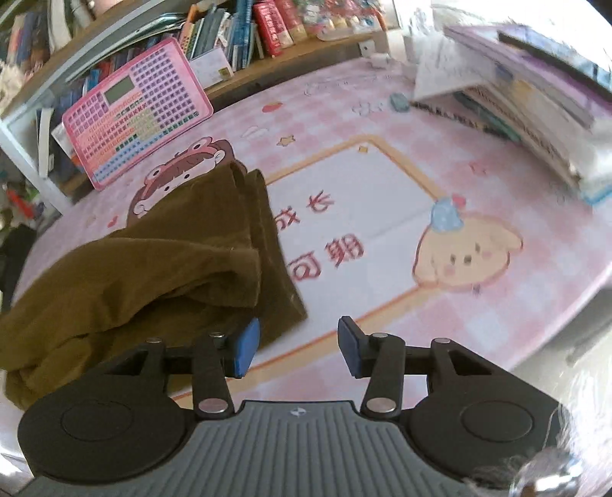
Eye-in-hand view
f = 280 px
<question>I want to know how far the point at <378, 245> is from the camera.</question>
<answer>8.9 inches.</answer>
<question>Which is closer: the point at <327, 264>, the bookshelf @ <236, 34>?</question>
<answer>The point at <327, 264>.</answer>
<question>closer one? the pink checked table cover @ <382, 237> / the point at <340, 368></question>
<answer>The point at <340, 368>.</answer>
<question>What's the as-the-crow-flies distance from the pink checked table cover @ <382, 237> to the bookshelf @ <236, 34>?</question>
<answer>22.5 inches.</answer>
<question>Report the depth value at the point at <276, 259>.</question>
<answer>9.6 inches.</answer>
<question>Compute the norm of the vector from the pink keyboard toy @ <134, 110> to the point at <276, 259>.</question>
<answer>19.6 inches.</answer>
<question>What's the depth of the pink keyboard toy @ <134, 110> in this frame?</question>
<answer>18.6 inches.</answer>
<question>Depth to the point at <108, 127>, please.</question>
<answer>18.5 inches.</answer>
